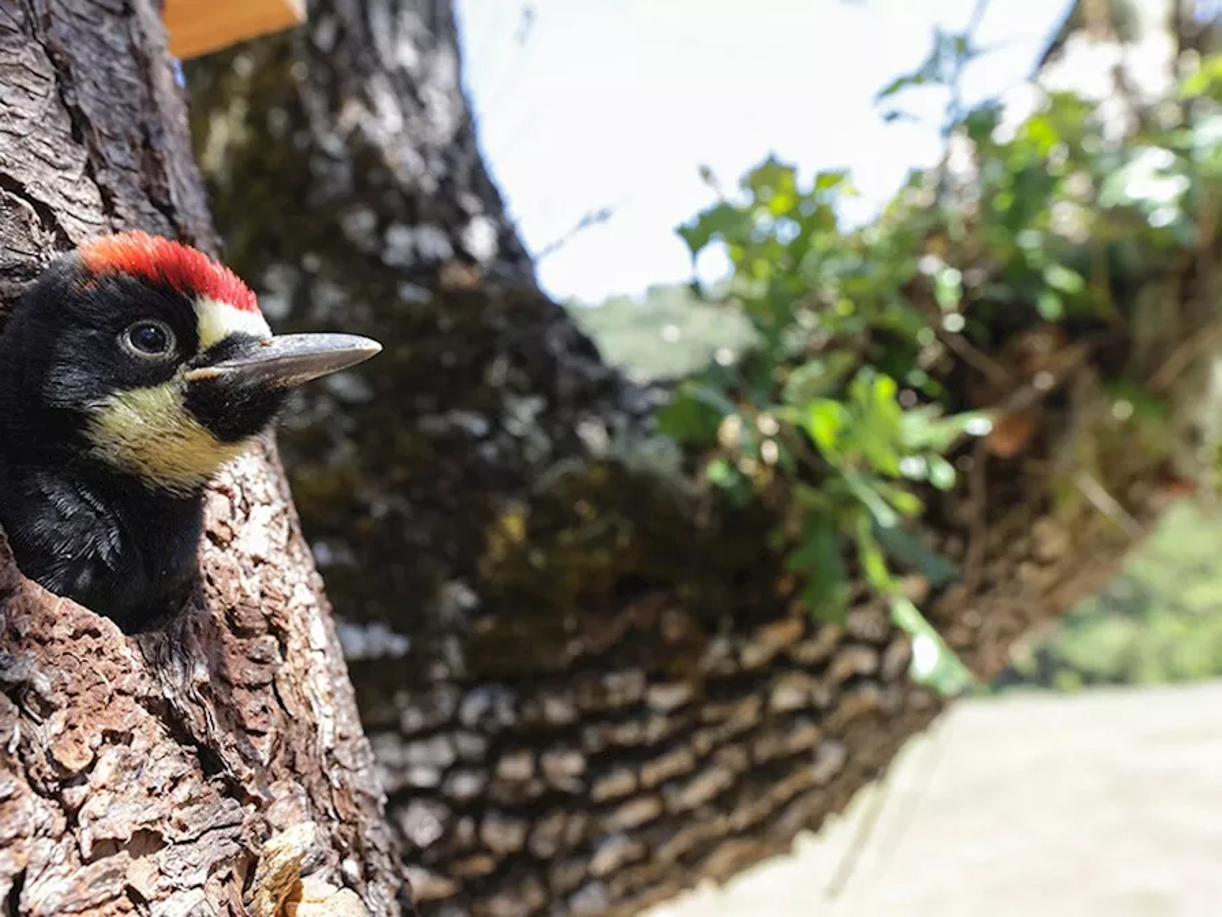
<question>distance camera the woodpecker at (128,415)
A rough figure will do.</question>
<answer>9 in</answer>
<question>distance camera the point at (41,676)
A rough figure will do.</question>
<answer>7 in</answer>
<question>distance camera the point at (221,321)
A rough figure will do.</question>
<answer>9 in</answer>
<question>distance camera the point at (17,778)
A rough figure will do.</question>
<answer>7 in</answer>
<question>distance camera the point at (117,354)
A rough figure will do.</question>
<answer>9 in</answer>
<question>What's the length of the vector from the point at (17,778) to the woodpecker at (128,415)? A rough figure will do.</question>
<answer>3 in</answer>
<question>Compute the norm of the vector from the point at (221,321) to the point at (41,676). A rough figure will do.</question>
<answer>3 in</answer>
